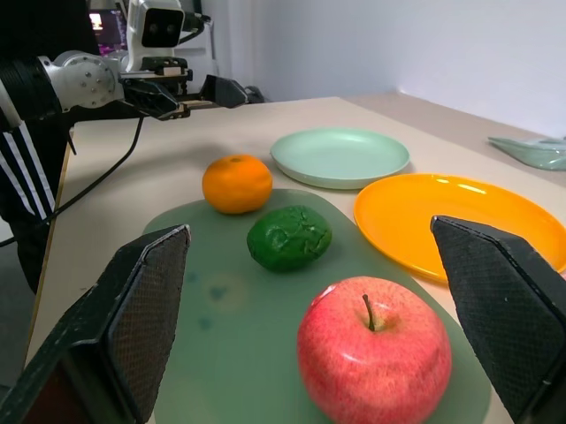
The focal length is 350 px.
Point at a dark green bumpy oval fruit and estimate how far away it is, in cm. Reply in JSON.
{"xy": [289, 238], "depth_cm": 27.0}
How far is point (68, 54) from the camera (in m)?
0.360
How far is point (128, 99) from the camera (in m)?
0.364
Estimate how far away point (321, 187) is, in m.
0.446
